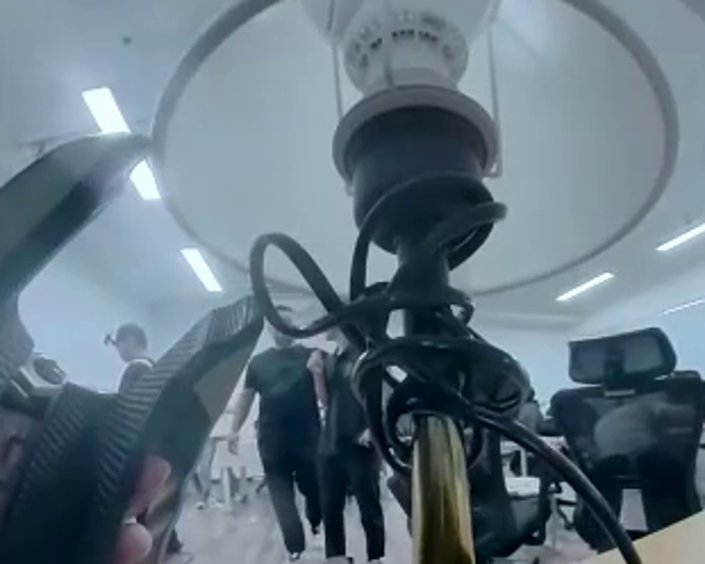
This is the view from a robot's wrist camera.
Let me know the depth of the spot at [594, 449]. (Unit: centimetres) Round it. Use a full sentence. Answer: From the lens, the spot at [594, 449] is about 89 cm away.
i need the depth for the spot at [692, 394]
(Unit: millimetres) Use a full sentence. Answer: The distance between the lens and the spot at [692, 394] is 666 mm.
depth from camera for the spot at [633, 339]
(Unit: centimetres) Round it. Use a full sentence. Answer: The depth of the spot at [633, 339] is 77 cm.
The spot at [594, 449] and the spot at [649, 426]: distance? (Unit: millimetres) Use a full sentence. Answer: Going straight from the spot at [594, 449] to the spot at [649, 426] covers 217 mm.
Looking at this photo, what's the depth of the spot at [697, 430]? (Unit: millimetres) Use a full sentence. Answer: The distance from the camera to the spot at [697, 430] is 644 mm.
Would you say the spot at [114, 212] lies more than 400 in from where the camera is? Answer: no
